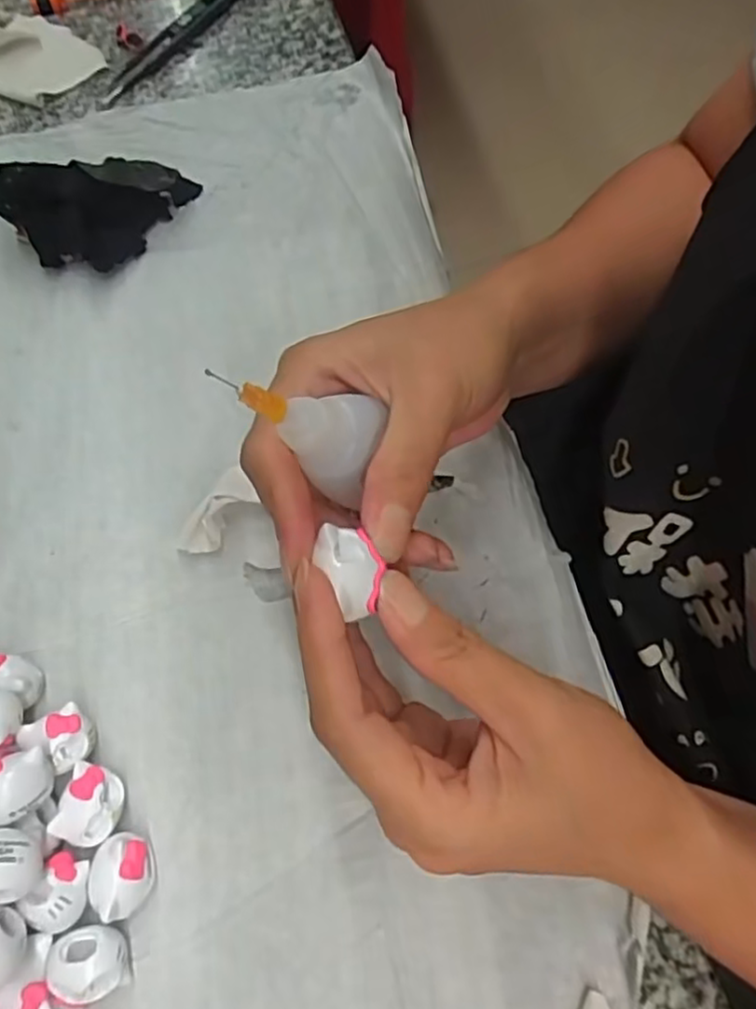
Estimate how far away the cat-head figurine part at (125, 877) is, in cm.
23.0
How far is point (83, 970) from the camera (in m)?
0.212
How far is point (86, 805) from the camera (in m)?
0.230
